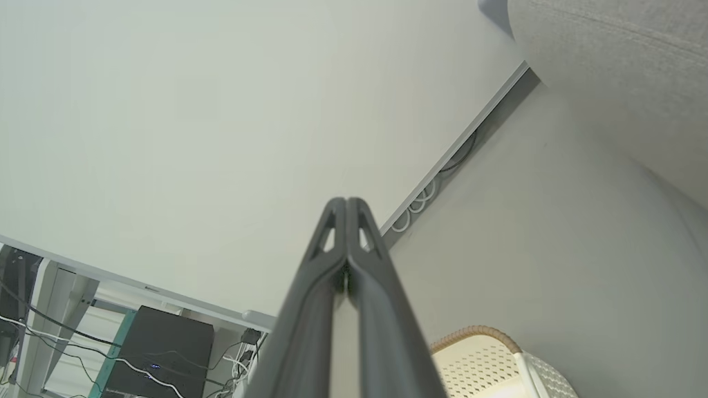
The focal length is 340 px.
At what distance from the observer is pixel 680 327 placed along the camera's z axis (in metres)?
0.379

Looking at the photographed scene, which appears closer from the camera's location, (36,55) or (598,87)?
(598,87)

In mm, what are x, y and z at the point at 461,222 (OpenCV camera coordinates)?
(236, 52, 750)

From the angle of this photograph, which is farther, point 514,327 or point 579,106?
point 514,327

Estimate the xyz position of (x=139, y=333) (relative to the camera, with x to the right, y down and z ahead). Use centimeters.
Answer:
(-113.5, 71.1, 175.8)

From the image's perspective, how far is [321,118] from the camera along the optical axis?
672 mm

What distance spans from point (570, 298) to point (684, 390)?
162 mm

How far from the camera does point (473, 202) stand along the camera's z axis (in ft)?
2.443

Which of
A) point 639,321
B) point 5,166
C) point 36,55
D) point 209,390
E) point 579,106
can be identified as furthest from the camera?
point 209,390

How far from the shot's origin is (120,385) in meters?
1.520

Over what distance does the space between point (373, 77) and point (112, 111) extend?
1.607ft

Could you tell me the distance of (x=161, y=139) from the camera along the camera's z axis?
2.121 ft

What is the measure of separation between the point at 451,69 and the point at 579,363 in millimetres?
530

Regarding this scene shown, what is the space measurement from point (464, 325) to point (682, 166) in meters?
0.472

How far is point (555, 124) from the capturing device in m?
0.645

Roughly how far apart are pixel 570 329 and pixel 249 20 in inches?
27.18

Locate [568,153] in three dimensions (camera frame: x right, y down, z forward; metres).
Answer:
(0.381, -0.082, 0.596)

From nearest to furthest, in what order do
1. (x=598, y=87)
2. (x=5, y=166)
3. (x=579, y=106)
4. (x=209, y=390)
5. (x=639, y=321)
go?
1. (x=598, y=87)
2. (x=579, y=106)
3. (x=639, y=321)
4. (x=5, y=166)
5. (x=209, y=390)

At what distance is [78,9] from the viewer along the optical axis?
0.506 metres

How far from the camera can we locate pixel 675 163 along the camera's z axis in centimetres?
24.4

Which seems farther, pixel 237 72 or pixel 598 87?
pixel 237 72

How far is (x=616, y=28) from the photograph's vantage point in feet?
0.724

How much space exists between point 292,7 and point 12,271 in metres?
0.907
